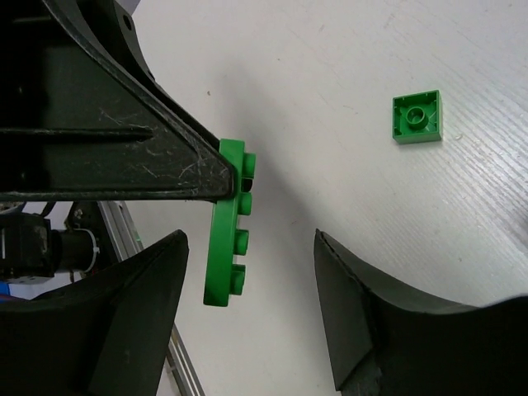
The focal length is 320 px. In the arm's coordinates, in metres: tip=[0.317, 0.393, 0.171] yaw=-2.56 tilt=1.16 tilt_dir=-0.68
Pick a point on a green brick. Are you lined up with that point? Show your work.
Green brick: pixel (417, 113)
Spot straight below the gripper: (250, 238)
Offset right in the image ≈ 0.057 m
Offset up in the image ≈ 0.100 m
Image right, in the arm's axes = (cos(yaw), sin(yaw)) = (cos(-2.56), sin(-2.56)) = (-0.836, -0.549)
Image up, in the arm's axes = (-sin(yaw), cos(yaw)) = (0.549, -0.836)
Move = offset right * image right + offset up * image up = 0.057 * (-0.836, -0.549) + 0.100 * (0.549, -0.836) = (0.007, -0.115) m
Target = tip + move = (0.317, 0.393) + (0.007, -0.115) = (0.324, 0.278) m
Length of the move = sqrt(0.007^2 + (-0.115)^2) = 0.115 m
Lined up (within 0.02 m)? 0.115 >= 0.02, so no
